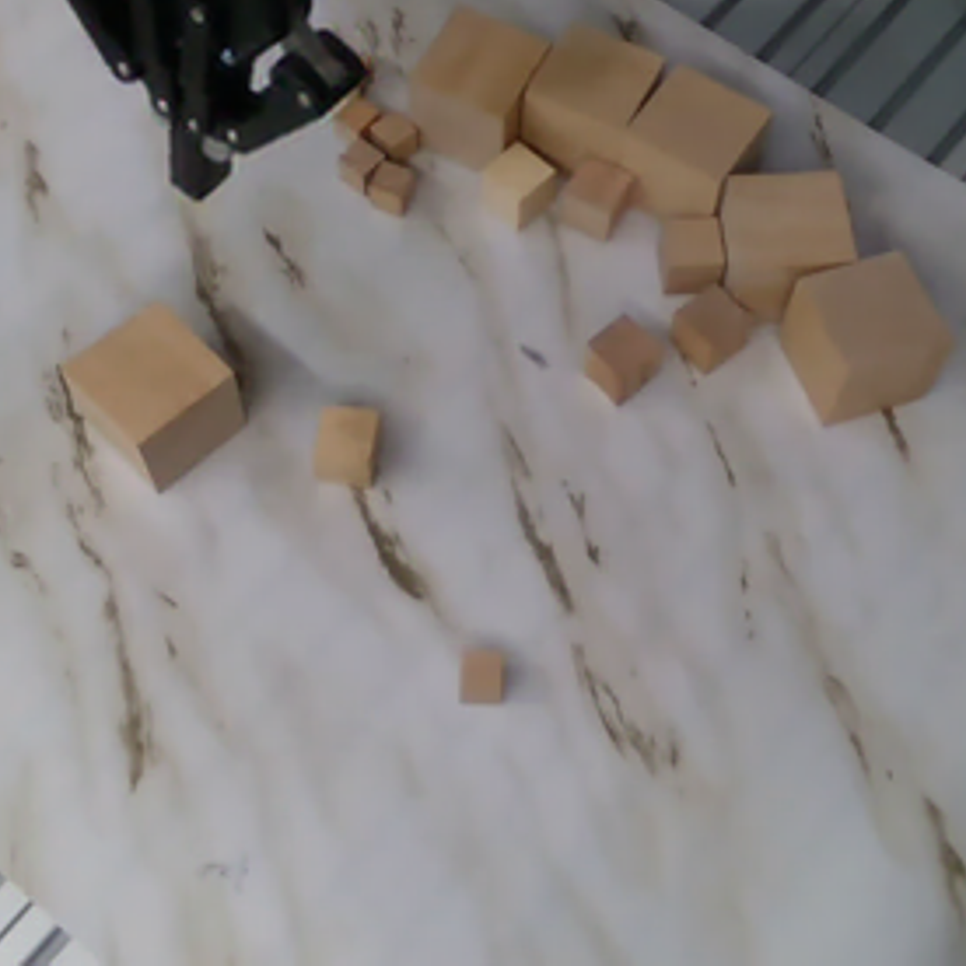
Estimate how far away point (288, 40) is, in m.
0.537
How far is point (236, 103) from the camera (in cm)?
58.5
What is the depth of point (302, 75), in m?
0.544
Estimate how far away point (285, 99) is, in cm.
54.5
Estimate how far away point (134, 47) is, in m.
0.569
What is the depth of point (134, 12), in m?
0.556
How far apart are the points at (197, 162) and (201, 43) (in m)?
0.083
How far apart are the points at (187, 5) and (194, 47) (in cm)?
2.0
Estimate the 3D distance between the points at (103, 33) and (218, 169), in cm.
6.4
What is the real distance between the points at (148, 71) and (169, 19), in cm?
3.1
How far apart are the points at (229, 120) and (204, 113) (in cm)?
0.9
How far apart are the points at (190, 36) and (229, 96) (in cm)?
3.0
